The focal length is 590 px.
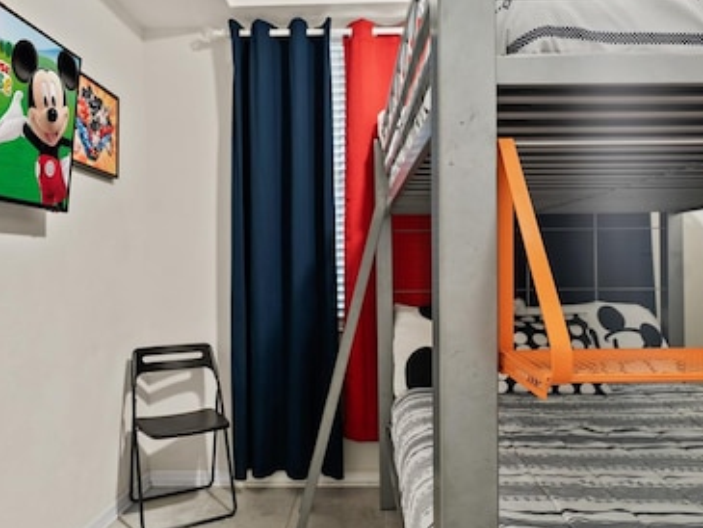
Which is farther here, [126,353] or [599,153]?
[126,353]

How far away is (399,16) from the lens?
2854mm

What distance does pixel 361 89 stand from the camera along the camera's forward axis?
113 inches

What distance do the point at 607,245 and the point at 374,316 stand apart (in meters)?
1.27

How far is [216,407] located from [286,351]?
441 mm

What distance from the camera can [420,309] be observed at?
9.27 feet

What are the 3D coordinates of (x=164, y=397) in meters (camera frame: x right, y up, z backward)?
(-0.93, -0.67, -2.93)

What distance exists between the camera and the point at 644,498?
1336 mm

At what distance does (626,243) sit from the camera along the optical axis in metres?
3.04

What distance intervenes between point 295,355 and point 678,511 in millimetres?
1879

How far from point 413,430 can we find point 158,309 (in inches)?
63.9

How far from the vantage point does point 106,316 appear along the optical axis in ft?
8.47

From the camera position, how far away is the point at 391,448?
2508 mm

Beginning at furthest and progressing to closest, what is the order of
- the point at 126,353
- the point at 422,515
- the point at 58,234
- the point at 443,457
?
1. the point at 126,353
2. the point at 58,234
3. the point at 422,515
4. the point at 443,457

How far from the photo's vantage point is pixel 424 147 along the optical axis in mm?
1451

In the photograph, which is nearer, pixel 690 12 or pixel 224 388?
pixel 690 12

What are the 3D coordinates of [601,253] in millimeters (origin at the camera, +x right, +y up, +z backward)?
(1299, 54, -3030)

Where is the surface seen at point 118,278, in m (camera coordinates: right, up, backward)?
(-1.07, -0.07, -2.72)

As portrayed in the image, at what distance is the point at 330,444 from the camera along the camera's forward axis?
2.87 meters

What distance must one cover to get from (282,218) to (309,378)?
800mm

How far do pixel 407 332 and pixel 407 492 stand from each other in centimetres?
110

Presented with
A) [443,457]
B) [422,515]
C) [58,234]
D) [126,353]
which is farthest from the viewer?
[126,353]
